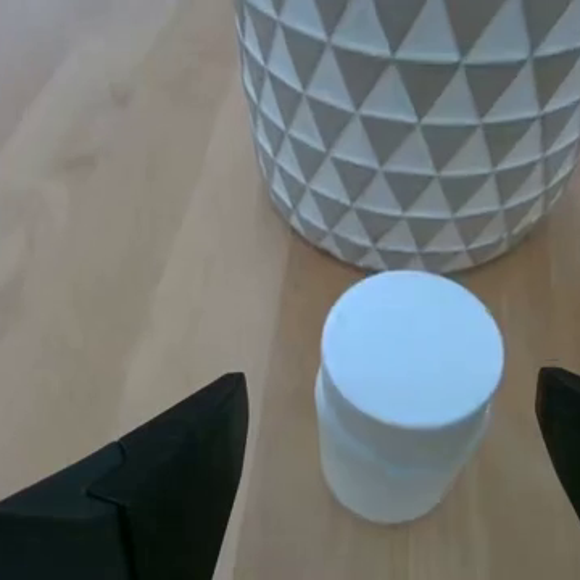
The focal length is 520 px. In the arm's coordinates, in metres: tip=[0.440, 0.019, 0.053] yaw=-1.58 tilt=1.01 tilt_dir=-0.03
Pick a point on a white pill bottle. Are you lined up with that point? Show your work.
White pill bottle: pixel (410, 395)
Spot straight below the gripper: (389, 386)
Gap right in the picture ≈ 0.002 m
Gap up in the picture ≈ -0.008 m
Picture right, in the arm's axes = (cos(yaw), sin(yaw)) = (cos(-1.58), sin(-1.58)) = (-0.009, -1.000)
Picture up, in the arm's axes = (-sin(yaw), cos(yaw)) = (1.000, -0.009)
Move = gap right × picture right + gap up × picture up = 0.002 × (-0.009, -1.000) + (-0.008) × (1.000, -0.009) = (-0.008, -0.002) m
Target = tip + move = (0.440, 0.019) + (-0.008, -0.002) = (0.432, 0.017) m
Distance to move = √((-0.008)² + (-0.002)²) = 0.008 m
Lined up (within 0.02 m)? 0.008 < 0.02, so yes
